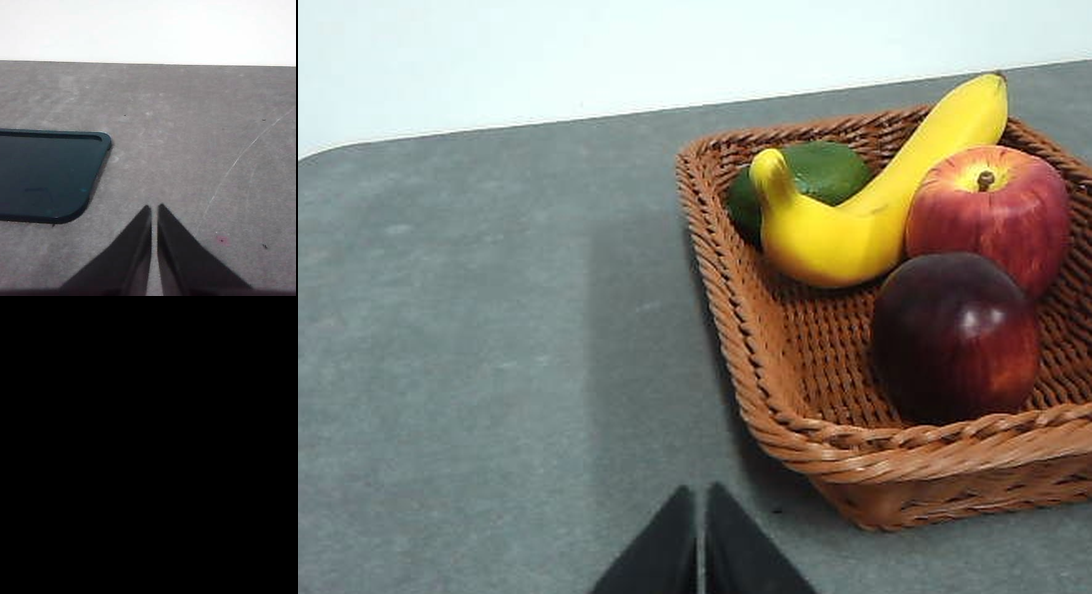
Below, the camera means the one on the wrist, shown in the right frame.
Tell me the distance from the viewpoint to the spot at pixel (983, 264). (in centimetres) about 28.0 cm
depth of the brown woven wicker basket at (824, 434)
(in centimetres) about 21.4 cm
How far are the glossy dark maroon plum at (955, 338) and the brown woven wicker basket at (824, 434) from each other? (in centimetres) about 7.6 cm
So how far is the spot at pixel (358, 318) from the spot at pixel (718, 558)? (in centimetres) about 37.3 cm
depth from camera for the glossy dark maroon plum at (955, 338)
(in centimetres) about 26.1 cm
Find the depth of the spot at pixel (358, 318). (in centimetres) about 41.9 cm
